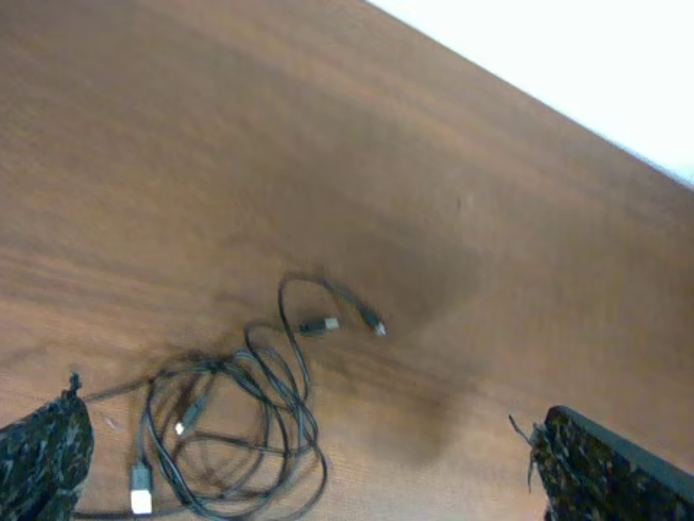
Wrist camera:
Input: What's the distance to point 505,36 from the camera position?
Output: about 21.7 inches
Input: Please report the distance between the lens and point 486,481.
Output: about 17.3 inches
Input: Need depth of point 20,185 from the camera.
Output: about 12.8 inches
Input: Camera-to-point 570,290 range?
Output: about 22.1 inches
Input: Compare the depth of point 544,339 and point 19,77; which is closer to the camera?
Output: point 19,77
